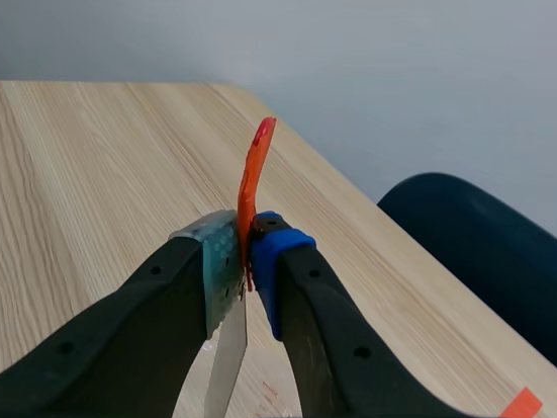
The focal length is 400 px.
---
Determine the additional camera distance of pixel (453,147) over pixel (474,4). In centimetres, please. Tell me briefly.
Roughly 16.7 cm.
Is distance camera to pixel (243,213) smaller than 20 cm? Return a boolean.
True
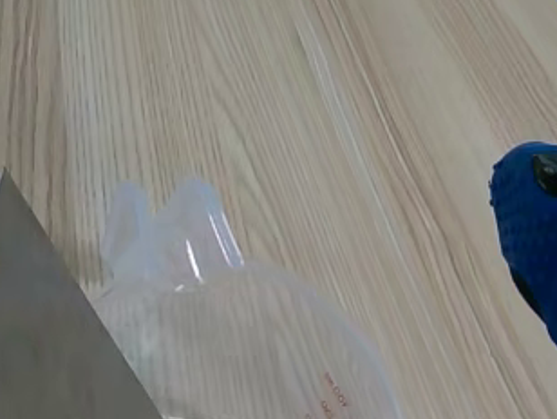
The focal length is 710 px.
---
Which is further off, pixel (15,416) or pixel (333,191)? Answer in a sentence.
Pixel (333,191) is farther.
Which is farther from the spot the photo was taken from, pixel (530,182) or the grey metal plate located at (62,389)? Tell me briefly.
The grey metal plate located at (62,389).
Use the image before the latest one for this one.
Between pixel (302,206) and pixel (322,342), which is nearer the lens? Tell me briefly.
Pixel (322,342).
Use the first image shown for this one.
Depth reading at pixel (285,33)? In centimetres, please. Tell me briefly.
Approximately 69.2 cm.
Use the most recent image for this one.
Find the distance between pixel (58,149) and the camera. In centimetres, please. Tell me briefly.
About 30.8 cm.
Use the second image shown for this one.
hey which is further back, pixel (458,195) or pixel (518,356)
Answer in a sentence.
Pixel (458,195), it's more distant.
